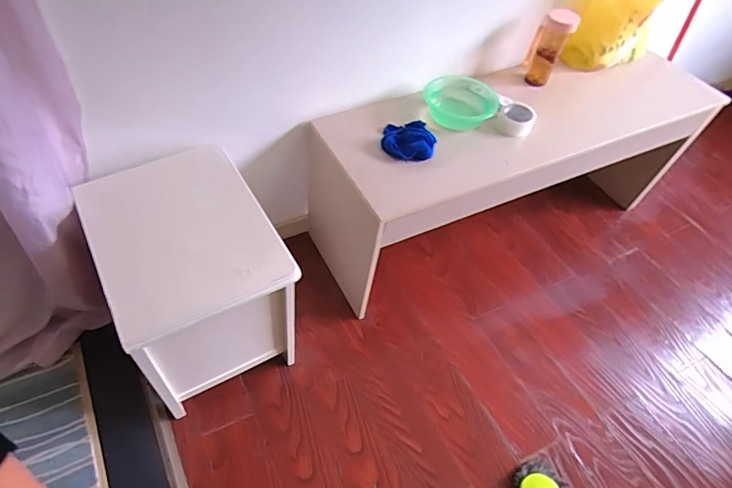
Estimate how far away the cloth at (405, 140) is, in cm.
117.9
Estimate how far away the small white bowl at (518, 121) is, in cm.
125.3
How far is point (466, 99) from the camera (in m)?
1.284
